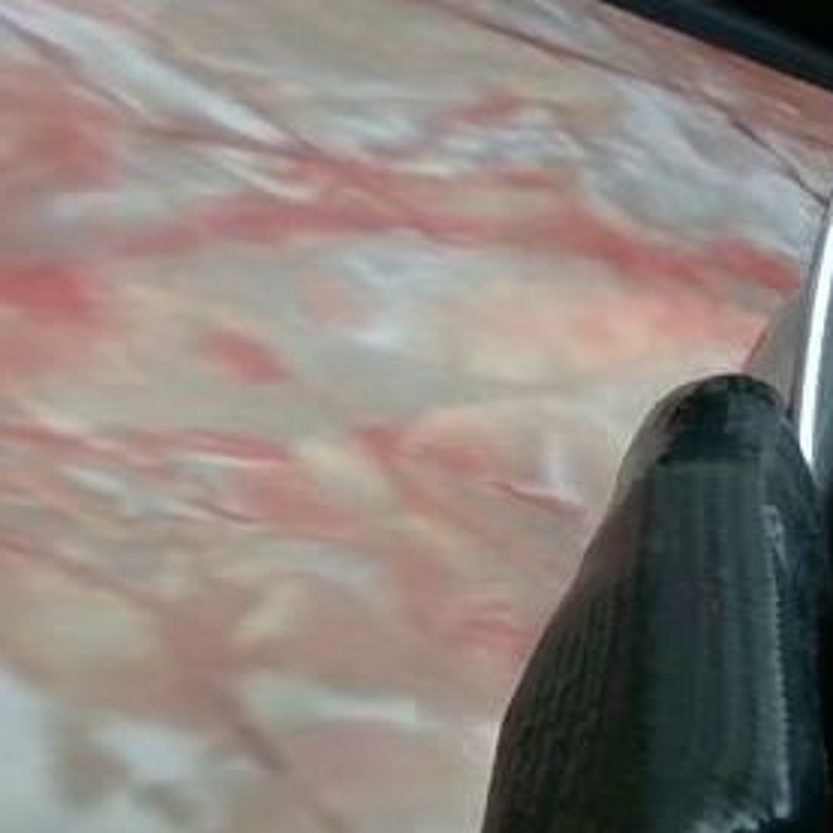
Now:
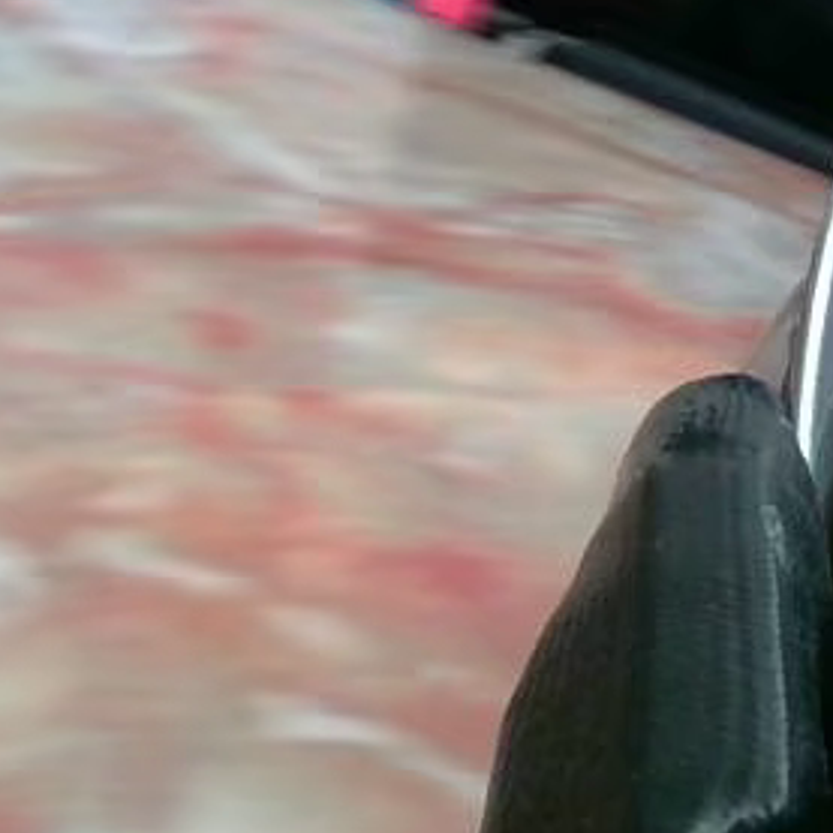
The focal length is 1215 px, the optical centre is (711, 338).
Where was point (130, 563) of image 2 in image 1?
[282, 707]
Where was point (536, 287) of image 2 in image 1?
[516, 236]
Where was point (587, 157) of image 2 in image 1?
[486, 47]
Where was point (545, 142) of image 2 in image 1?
[439, 31]
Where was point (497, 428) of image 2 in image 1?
[556, 434]
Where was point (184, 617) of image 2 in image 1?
[368, 767]
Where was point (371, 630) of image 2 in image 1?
hidden
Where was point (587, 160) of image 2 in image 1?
[488, 51]
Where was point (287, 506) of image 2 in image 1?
[403, 587]
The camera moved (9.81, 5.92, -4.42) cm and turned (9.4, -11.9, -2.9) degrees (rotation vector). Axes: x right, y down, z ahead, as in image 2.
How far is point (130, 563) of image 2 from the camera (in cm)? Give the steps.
Same point in image 1: (282, 707)
Lens distortion: small
Without the rotation = (282, 707) rotated by (-9.4, 11.9, 2.9) degrees = (510, 895)
Parallax in x = 510 - 130 = 380 px
Pixels from centre = 510 - 711 = -201 px
Depth = (focal length * move right - pixels from centre * move ahead) / parallax = (1215 * 9.81 - (-201) * (-4.42)) / 380 = (11919.15 - 888.42) / 380 = 11030.73 / 380 = 29.0 cm
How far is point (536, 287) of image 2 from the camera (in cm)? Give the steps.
Same point in image 1: (516, 236)
Lens distortion: small
Without the rotation = (516, 236) rotated by (-9.4, 11.9, 2.9) degrees = (771, 433)
Parallax in x = 771 - 536 = 235 px
Pixels from centre = 771 - 711 = 60 px
Depth = (focal length * move right - pixels from centre * move ahead) / parallax = (1215 * 9.81 - 60 * (-4.42)) / 235 = (11919.15 - (-265.2)) / 235 = 12184.35 / 235 = 51.8 cm
